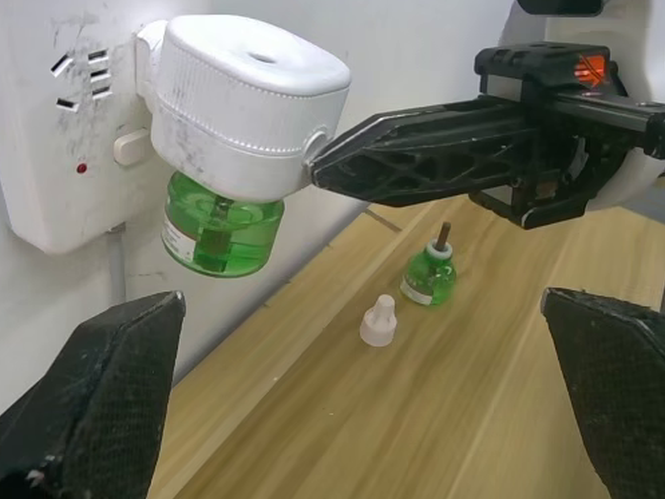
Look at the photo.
[request] the point at (483, 484) further than 0.53m from cam
[reply] No.
[request] Need the farther of the point at (105, 301) and the point at (624, 228) from the camera.
[reply] The point at (624, 228).
[request] farther from camera: the point at (345, 308) than the point at (19, 105)?
[reply] Yes.
[request] How far from the camera would you say the point at (198, 157) is? No need to be exact.
[reply] 0.16m.
[request] What's the depth to the point at (76, 277)? No need to be exact.
[reply] 0.24m.
[request] Estimate how far the point at (483, 484) lies from the point at (624, 228) in the physical scene. No need to be exact.
[reply] 0.39m.
[request] In the actual world, the point at (105, 301) is how far from the point at (345, 308)? No need to be exact.
[reply] 0.22m.
